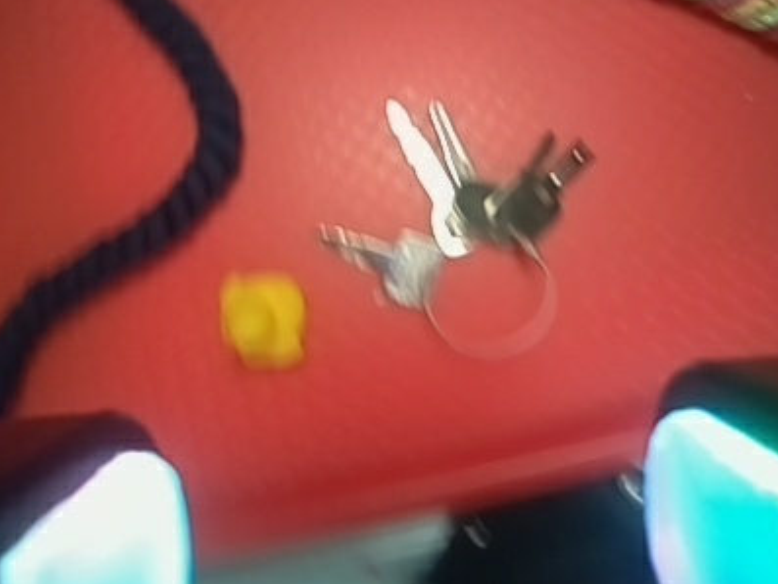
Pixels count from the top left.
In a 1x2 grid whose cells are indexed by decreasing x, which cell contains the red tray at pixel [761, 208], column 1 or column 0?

Column 0.

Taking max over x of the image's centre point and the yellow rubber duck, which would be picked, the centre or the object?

The centre.

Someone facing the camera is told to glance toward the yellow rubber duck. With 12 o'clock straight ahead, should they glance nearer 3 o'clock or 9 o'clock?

3 o'clock.

